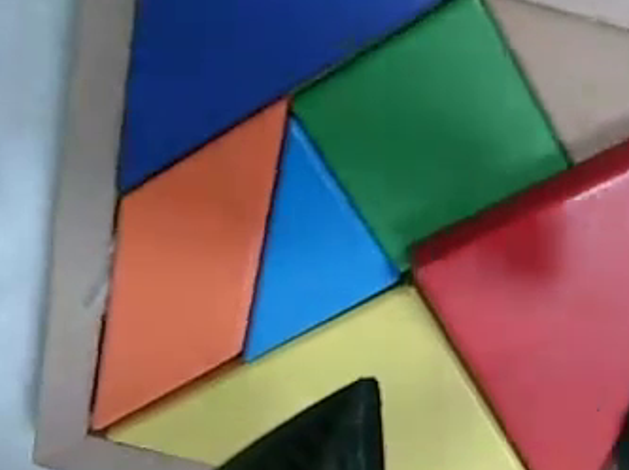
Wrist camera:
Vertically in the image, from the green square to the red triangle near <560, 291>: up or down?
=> down
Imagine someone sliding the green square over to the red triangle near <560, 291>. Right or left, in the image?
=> right
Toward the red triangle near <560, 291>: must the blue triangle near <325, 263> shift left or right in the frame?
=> right
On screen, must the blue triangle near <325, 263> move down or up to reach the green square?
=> up
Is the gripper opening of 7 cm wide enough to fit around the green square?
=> yes
